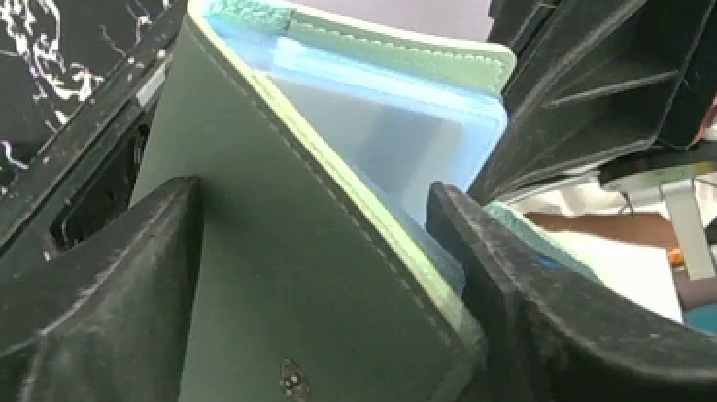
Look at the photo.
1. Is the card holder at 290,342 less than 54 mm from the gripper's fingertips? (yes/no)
Yes.
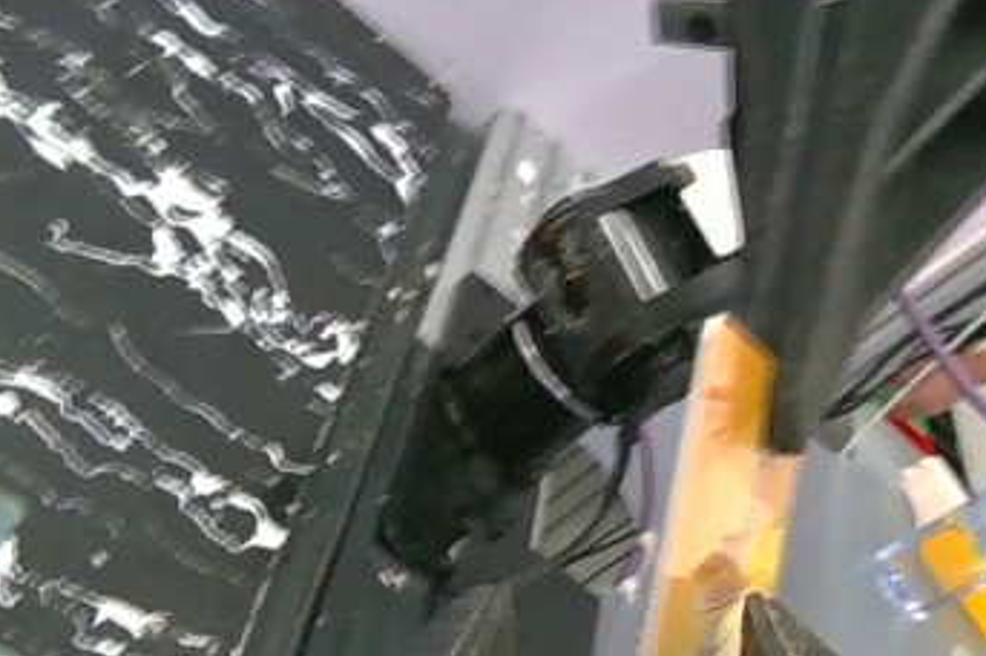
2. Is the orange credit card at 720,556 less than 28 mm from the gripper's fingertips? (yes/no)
Yes.
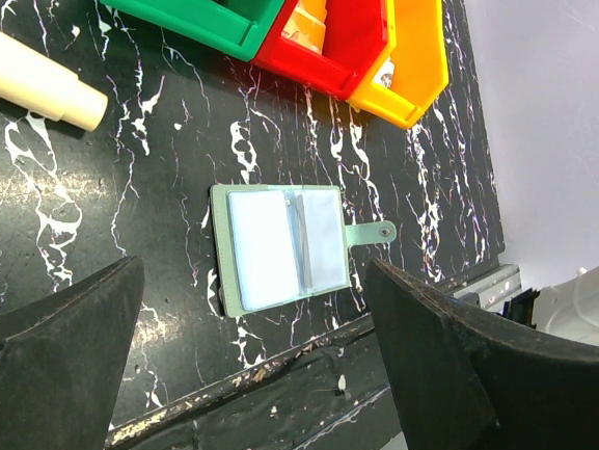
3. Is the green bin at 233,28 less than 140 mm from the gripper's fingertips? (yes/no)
No.
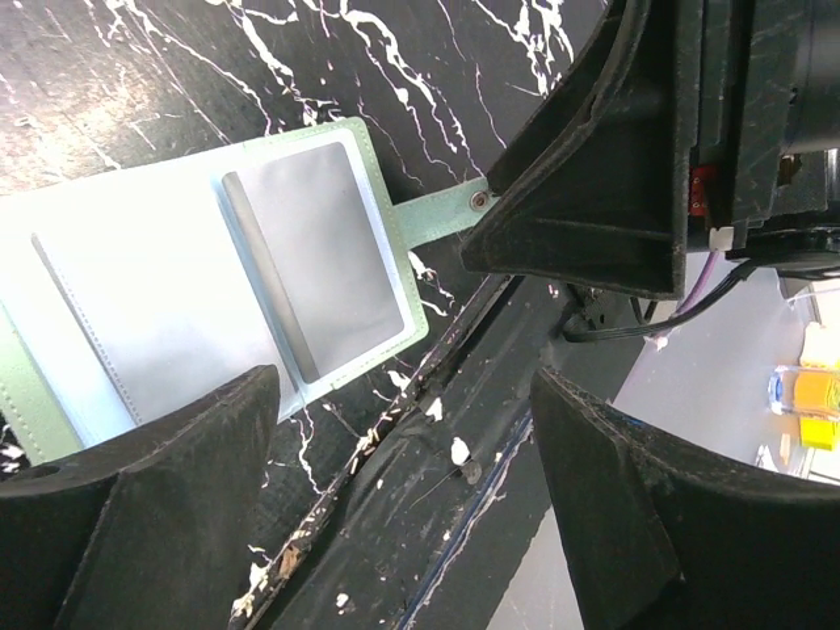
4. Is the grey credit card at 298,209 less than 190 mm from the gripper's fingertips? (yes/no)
Yes.
